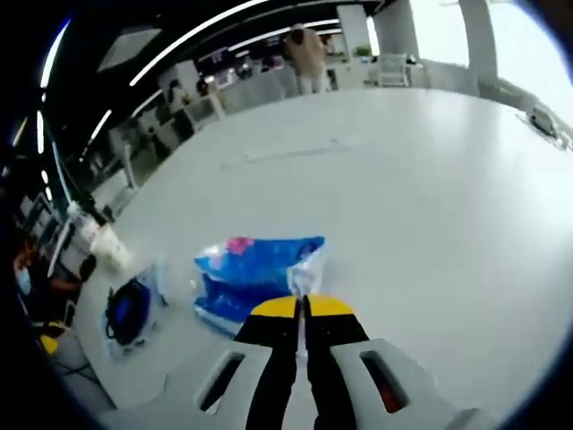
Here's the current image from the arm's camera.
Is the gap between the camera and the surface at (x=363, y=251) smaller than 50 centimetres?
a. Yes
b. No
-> a
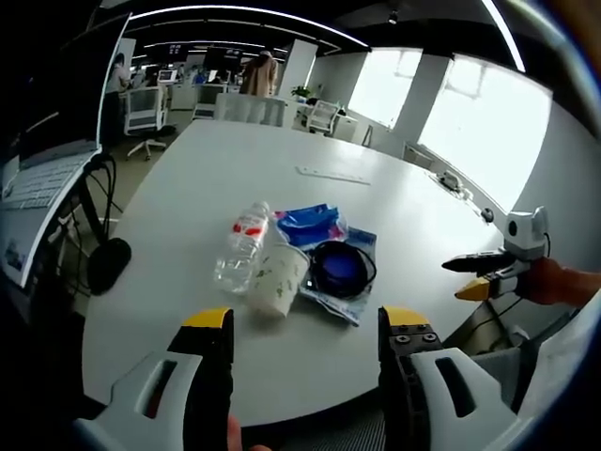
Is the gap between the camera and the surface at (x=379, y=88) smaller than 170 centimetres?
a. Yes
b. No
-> b
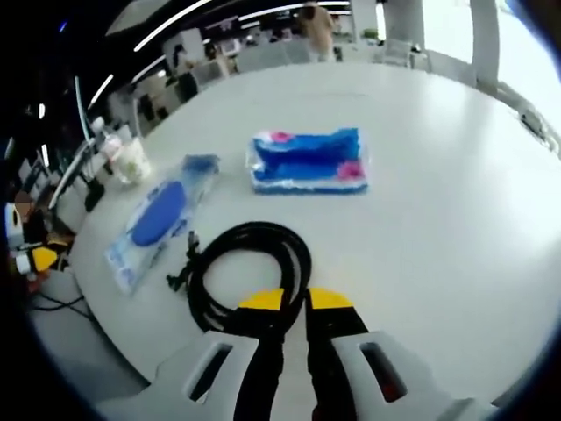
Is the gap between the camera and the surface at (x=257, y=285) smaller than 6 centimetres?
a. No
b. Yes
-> a
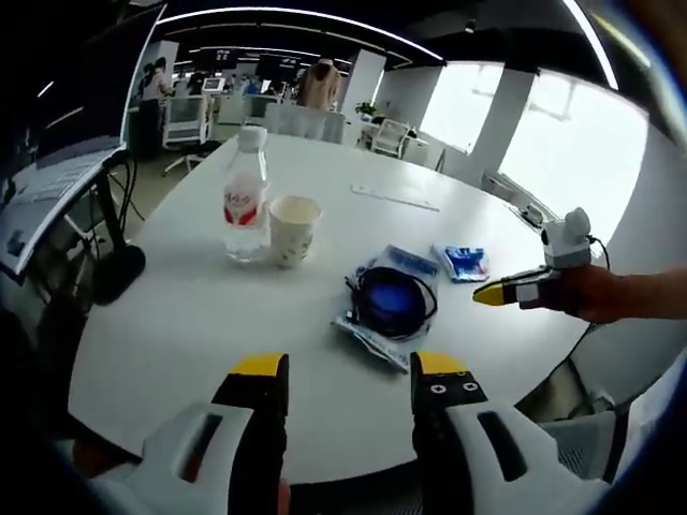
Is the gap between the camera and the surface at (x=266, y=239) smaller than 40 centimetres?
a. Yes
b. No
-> a
